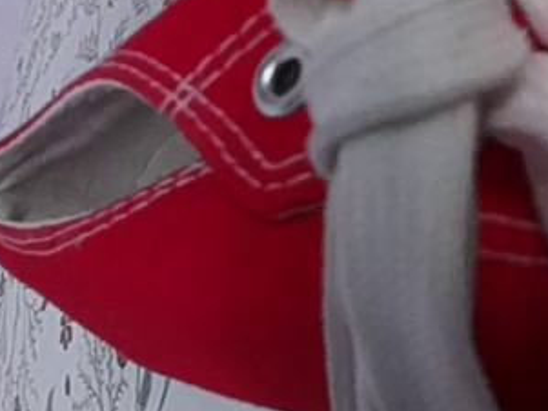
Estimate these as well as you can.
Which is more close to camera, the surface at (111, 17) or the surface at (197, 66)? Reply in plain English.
Looking at the surface at (111, 17) and the surface at (197, 66), what sits nearer the lens is the surface at (197, 66).

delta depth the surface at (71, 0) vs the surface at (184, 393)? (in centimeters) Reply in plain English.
How much farther the surface at (71, 0) is than the surface at (184, 393) from the camera: 20.9 cm.

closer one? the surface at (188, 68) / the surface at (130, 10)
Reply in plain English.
Depth-wise, of the surface at (188, 68) and the surface at (130, 10), the nearer is the surface at (188, 68).

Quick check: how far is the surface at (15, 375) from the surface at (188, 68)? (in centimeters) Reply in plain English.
The actual distance between the surface at (15, 375) and the surface at (188, 68) is close to 27.5 cm.

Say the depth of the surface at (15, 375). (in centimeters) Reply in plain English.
In this image, the depth of the surface at (15, 375) is roughly 30.0 cm.

